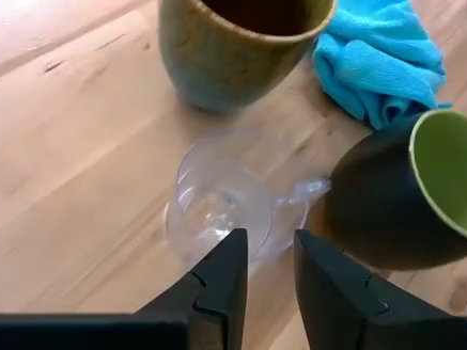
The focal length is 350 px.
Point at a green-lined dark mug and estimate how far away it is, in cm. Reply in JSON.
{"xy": [423, 201], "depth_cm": 19.1}
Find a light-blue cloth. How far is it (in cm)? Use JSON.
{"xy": [377, 57], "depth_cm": 30.4}
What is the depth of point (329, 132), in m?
0.319
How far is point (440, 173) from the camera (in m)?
0.260
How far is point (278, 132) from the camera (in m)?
0.301
